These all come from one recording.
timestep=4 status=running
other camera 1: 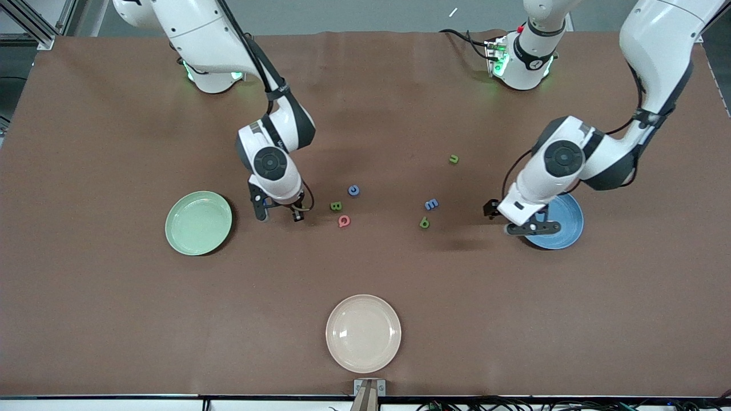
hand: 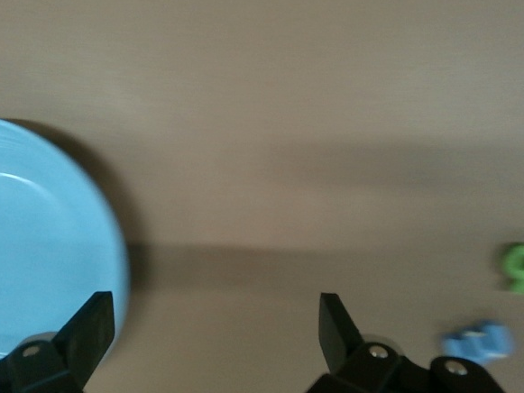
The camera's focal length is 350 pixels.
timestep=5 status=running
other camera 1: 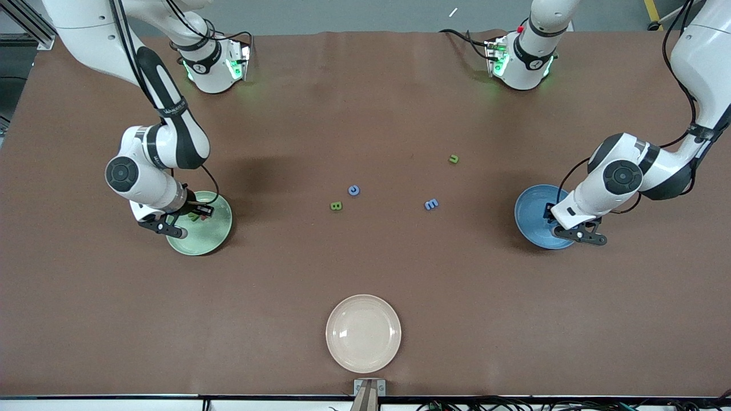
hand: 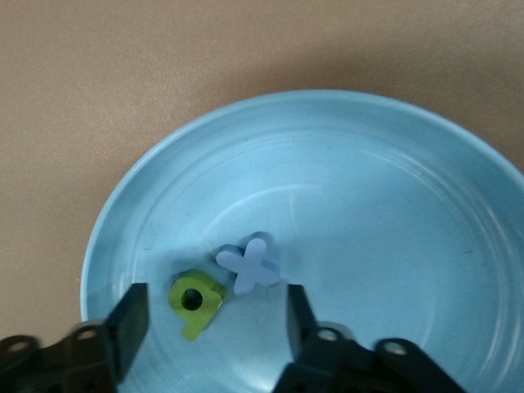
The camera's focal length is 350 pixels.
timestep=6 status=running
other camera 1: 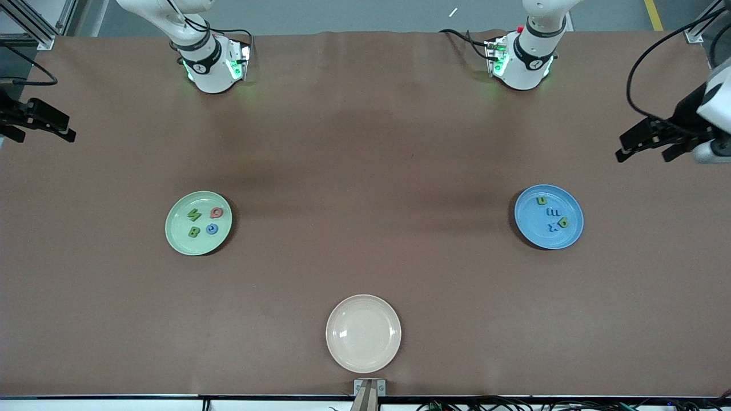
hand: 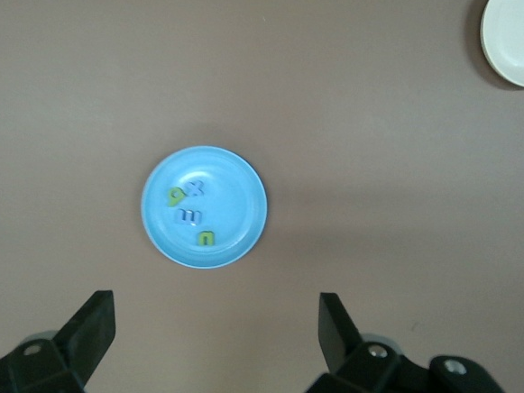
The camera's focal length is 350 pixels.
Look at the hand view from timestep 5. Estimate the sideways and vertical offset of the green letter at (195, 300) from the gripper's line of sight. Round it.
1 cm to the left, then 0 cm up
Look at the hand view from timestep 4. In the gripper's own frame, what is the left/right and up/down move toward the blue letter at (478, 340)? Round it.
17 cm to the right, then 5 cm down
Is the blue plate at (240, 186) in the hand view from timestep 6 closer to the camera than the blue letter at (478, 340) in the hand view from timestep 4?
No
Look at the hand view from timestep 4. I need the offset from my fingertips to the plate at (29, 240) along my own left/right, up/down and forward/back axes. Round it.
14 cm to the left, then 1 cm up, then 8 cm forward
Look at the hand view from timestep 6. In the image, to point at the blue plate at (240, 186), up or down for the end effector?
Up
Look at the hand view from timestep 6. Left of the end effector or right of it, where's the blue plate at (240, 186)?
Right
